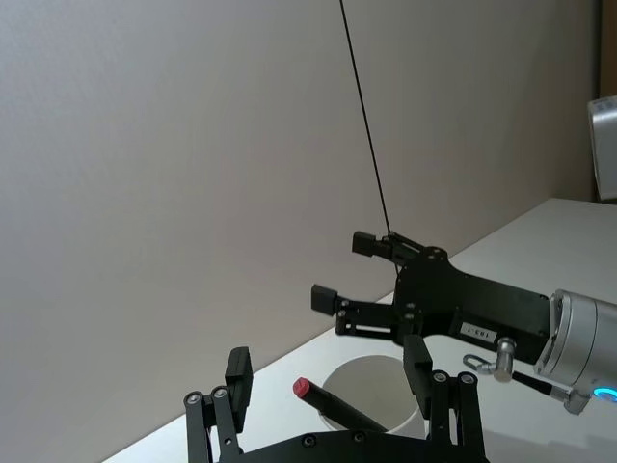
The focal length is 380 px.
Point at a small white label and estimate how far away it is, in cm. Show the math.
Pixel: (479, 331)
Opposite edges: (461, 327), (494, 338)
Apparent size = sqrt((494 - 461)**2 + (338 - 327)**2) = 35 px
Real size ~ 1.8 cm
Depth = focal length * real size / apparent size = 380 * 1.8 / 35 = 19.5 cm
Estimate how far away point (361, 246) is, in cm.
31.2
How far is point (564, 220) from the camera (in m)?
0.72
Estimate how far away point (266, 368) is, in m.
0.52
